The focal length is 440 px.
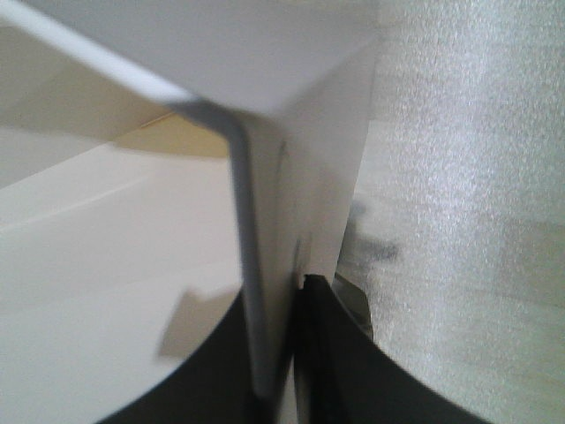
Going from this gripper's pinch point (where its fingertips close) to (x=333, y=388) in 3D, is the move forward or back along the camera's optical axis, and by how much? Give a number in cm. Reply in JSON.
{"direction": "back", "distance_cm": 5.5}

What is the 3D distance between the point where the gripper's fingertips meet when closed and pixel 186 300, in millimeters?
154

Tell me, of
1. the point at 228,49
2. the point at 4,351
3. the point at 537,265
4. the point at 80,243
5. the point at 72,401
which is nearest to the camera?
the point at 228,49

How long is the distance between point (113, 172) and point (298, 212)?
345mm

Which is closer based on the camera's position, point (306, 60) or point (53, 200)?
point (306, 60)

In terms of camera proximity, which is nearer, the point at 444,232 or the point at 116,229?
the point at 116,229

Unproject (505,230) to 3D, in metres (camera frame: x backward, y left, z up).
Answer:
(-0.697, -0.349, -0.053)

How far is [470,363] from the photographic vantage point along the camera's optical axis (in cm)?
72.8

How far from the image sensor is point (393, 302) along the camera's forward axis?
75.9 cm

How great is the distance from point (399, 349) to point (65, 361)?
0.633 m

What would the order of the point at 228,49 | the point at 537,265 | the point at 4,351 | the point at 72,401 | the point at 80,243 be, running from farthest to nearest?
the point at 537,265 → the point at 80,243 → the point at 4,351 → the point at 72,401 → the point at 228,49

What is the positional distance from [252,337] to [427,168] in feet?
2.265

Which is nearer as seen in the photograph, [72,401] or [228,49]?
[228,49]

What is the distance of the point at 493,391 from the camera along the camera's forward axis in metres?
0.720

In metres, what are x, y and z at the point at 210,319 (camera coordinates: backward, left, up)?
(-0.244, 0.041, -0.068)

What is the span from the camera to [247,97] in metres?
0.072

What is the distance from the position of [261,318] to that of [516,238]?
2.320 feet

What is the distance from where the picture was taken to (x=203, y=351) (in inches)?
3.05

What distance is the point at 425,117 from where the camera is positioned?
72.0 centimetres

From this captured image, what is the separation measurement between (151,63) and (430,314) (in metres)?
0.752

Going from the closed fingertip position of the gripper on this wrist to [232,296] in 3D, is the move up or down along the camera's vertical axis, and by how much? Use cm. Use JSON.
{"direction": "down", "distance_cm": 2.8}

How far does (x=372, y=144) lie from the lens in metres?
0.746

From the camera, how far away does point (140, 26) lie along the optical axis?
95 mm

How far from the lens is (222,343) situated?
0.081 metres

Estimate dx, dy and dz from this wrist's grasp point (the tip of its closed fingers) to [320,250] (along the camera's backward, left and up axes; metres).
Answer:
(-0.055, -0.014, 0.008)

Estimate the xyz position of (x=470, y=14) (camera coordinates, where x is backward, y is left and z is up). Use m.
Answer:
(-0.689, -0.291, 0.284)

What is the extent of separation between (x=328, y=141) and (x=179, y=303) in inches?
6.40
